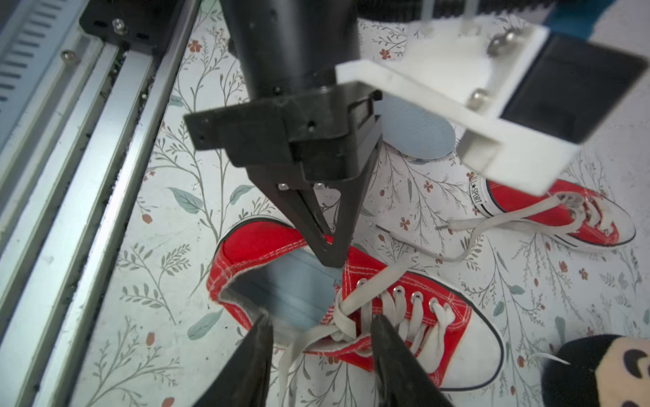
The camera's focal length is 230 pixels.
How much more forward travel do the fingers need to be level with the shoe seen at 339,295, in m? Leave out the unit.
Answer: 0.046
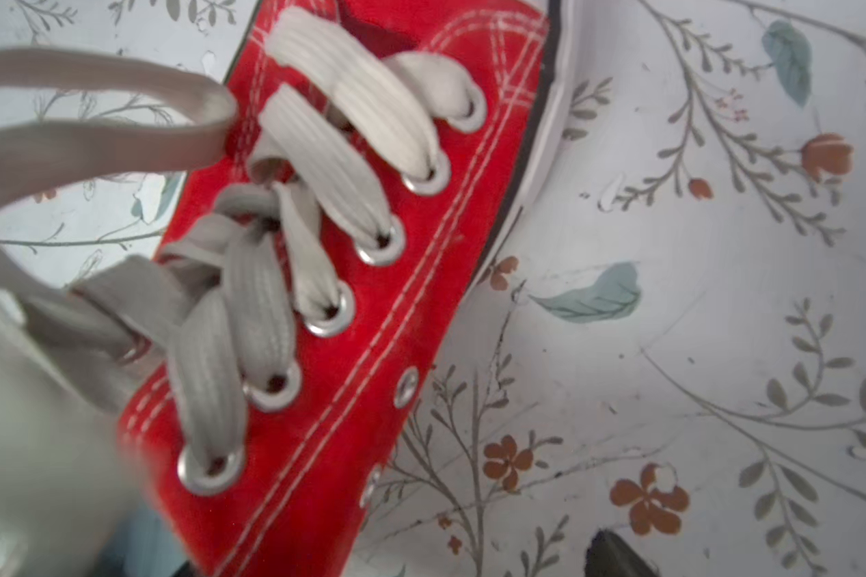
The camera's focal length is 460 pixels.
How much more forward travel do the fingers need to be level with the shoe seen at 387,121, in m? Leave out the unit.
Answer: 0.036
